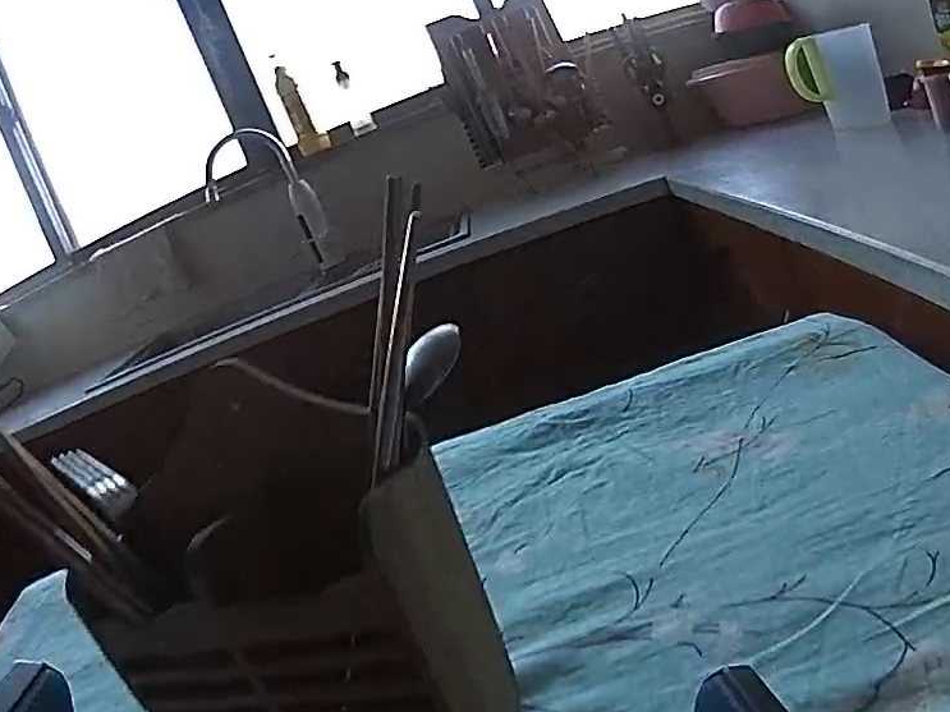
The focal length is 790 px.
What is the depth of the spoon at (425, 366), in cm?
30.3
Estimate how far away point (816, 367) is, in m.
0.49
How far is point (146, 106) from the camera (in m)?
1.94
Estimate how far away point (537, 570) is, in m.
0.43
